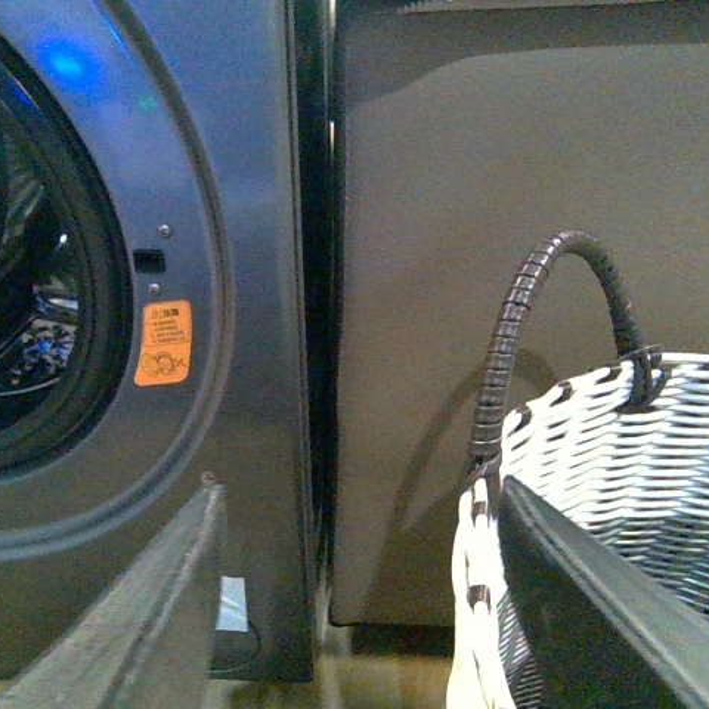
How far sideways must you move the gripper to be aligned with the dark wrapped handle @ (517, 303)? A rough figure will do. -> Right 8 cm
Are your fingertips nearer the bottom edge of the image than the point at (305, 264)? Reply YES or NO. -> YES
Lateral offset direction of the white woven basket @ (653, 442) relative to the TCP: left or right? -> Right
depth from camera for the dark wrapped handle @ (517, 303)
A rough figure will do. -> Roughly 23 cm
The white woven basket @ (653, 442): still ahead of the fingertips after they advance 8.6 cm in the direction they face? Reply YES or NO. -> YES
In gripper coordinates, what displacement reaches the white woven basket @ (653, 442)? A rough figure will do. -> Right 19 cm, then down 13 cm, then forward 18 cm
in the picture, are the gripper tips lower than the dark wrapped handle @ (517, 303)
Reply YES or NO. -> YES
